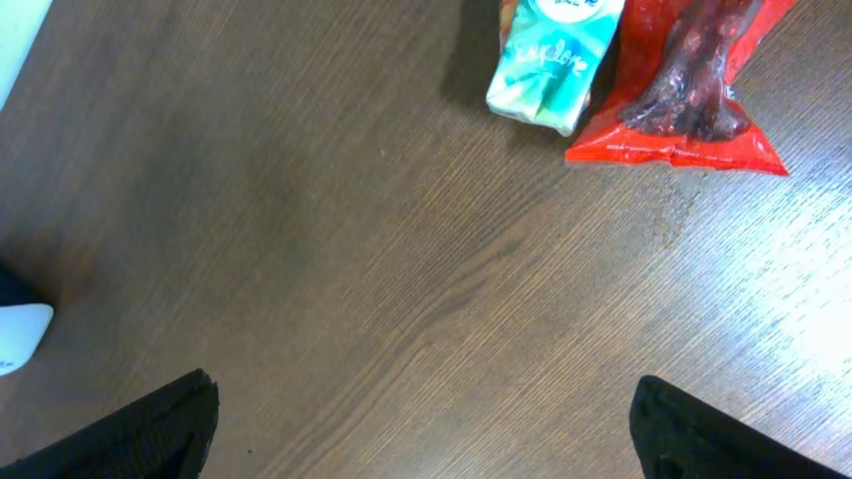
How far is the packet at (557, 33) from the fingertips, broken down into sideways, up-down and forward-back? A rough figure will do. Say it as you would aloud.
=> Right: seven centimetres, up: eight centimetres, forward: nineteen centimetres
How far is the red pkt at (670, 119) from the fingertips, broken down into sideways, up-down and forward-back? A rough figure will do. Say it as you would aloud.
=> Right: thirteen centimetres, up: four centimetres, forward: sixteen centimetres
